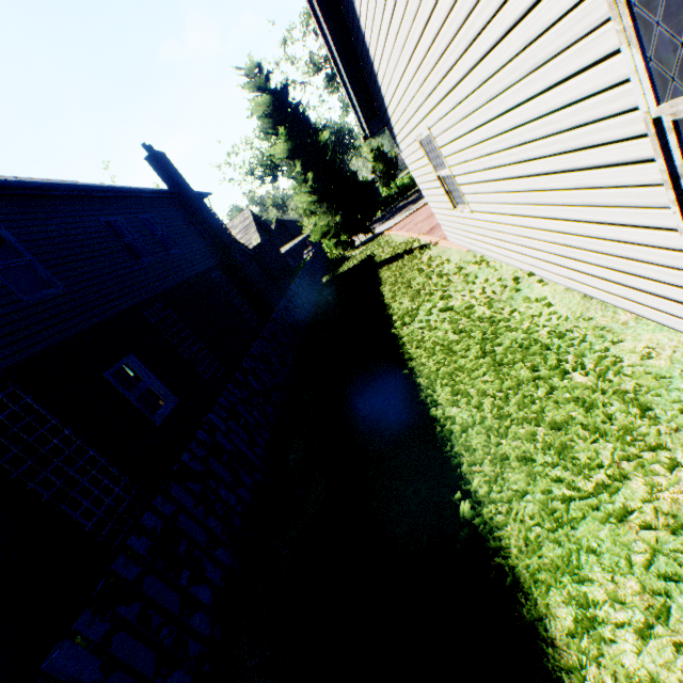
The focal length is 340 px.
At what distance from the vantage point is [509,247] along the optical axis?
17.3ft

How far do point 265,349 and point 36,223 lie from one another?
20.2 ft

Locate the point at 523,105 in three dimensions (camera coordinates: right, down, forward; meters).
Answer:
(1.57, -2.04, 2.95)

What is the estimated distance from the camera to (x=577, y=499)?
7.48 feet

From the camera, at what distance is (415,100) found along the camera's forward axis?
5.26 metres

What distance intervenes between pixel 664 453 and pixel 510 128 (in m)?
3.06

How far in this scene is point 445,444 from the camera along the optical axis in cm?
321

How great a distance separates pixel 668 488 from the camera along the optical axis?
2.04 meters

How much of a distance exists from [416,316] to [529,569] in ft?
13.9

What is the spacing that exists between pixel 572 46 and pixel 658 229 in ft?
4.43

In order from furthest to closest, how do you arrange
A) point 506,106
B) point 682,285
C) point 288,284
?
point 288,284, point 506,106, point 682,285

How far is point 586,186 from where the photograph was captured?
2824 mm

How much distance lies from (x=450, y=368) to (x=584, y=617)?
263 cm

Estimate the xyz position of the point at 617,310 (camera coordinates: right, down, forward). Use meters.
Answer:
(2.79, -0.32, 3.46)

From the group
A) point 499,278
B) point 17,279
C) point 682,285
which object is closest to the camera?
point 682,285

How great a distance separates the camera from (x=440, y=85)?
4.20 m

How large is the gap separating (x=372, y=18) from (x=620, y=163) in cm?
449

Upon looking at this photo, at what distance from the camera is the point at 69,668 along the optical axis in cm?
219

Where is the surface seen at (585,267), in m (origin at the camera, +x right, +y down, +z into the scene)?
(2.56, -0.78, 3.58)

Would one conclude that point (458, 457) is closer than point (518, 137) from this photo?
Yes

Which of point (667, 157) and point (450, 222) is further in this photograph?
point (450, 222)

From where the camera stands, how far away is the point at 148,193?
1258 centimetres

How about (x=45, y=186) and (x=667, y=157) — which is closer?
(x=667, y=157)
